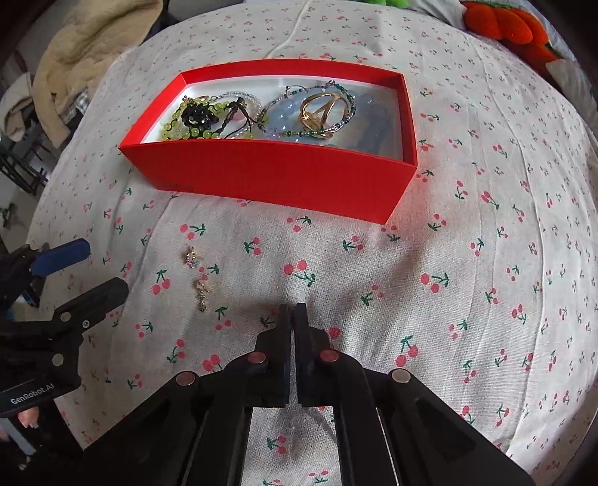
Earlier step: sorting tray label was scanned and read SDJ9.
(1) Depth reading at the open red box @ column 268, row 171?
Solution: 11.4 cm.
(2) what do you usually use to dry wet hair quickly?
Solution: a hair dryer
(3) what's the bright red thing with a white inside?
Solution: an open box
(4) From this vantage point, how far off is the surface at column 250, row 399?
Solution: 6.2 cm.
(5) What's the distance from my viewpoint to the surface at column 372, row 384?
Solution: 6.6 cm.
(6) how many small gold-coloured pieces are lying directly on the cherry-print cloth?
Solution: There are two small gold-coloured pieces on the cloth.
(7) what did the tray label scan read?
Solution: SDJ9
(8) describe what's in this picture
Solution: A black gripper points at two small gold-coloured pieces on a cherry-print cloth, with an open red box of bracelets and other jewelry behind them.
